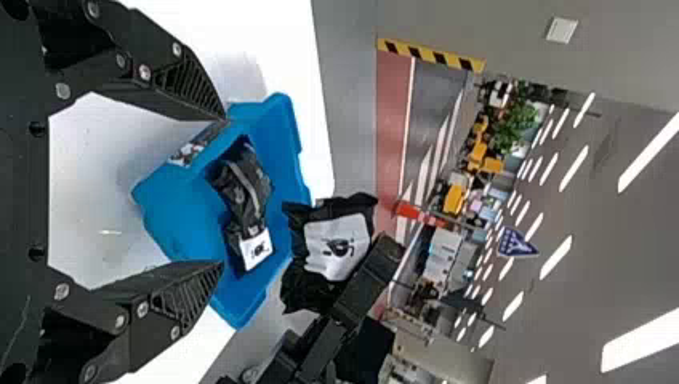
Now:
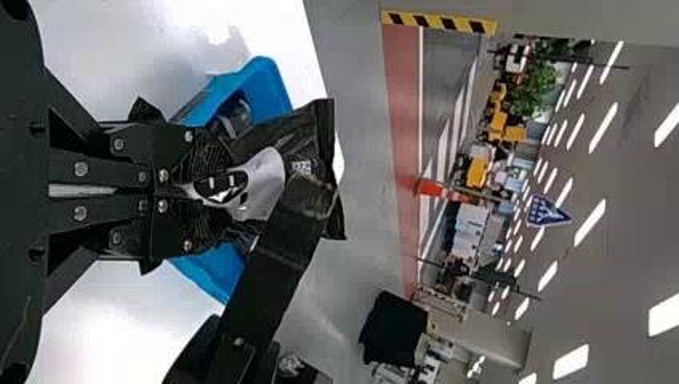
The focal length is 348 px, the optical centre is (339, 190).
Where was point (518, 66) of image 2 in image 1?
[500, 101]
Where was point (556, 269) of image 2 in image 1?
[521, 300]
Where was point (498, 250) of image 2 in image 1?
[468, 277]
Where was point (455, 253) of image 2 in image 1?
[426, 276]
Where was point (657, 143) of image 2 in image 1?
[620, 189]
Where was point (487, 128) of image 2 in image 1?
[467, 157]
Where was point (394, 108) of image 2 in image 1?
[381, 131]
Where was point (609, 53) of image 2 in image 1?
[583, 100]
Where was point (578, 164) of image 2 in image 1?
[549, 200]
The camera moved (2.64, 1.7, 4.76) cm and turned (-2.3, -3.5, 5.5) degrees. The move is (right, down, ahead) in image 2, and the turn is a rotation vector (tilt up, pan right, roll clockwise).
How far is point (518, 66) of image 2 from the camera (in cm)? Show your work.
In image 1: (500, 101)
Lens distortion: small
Without the rotation = (500, 101) rotated by (2.3, 3.5, -5.5) degrees = (518, 66)
Parallax in x = 518 - 518 = 0 px, too small to triangulate
Estimated depth ~ 815.5 cm
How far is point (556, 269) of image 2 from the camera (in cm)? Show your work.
In image 1: (521, 300)
Lens distortion: small
Without the rotation = (521, 300) rotated by (2.3, 3.5, -5.5) degrees = (556, 269)
Parallax in x = 556 - 556 = 0 px, too small to triangulate
Estimated depth ~ 579.8 cm
